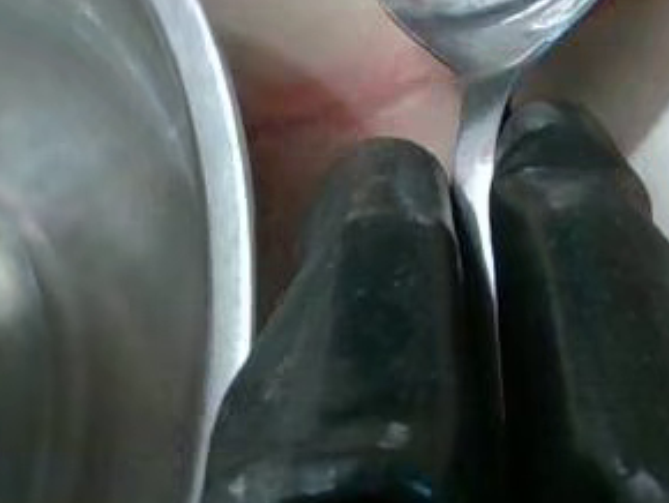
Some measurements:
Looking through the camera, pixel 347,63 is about 12.1 cm away.
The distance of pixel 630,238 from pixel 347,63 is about 6.2 cm.
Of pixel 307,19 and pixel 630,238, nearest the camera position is pixel 630,238.
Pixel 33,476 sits 11.6 cm from the camera.
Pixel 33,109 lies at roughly 14.4 cm from the camera.
